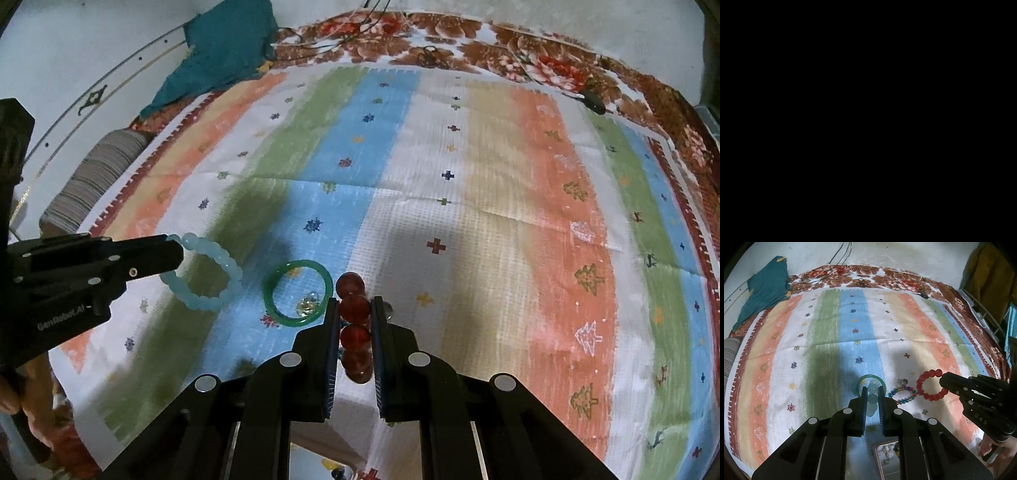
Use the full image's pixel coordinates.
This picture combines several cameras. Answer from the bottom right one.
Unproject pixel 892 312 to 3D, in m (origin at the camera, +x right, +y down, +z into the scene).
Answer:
(0.083, -0.215, 0.444)

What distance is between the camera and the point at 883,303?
47.1 centimetres

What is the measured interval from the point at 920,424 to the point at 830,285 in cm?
73.6

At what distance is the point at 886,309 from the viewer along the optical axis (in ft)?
1.476

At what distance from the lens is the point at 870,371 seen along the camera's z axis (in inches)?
11.43

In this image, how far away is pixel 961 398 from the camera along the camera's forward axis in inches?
4.16

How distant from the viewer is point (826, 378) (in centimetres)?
26.0

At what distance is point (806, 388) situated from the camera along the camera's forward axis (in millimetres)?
236

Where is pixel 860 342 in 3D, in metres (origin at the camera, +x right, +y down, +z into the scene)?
(-0.036, -0.061, 0.333)

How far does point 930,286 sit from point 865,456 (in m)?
1.093

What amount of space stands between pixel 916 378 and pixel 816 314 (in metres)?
0.429

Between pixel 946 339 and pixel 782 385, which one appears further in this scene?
pixel 946 339

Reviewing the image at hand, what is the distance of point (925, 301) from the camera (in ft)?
1.926

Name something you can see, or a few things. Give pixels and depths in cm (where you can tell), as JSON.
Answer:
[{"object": "striped bedspread", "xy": [889, 324], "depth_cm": 39.5}, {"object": "red bracelet", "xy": [931, 386]}]

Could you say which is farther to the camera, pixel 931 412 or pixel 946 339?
pixel 946 339

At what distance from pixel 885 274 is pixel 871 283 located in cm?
17.3

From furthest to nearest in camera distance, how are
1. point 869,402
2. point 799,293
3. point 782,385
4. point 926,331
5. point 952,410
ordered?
point 799,293
point 926,331
point 952,410
point 782,385
point 869,402

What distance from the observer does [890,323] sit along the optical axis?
1.317 ft
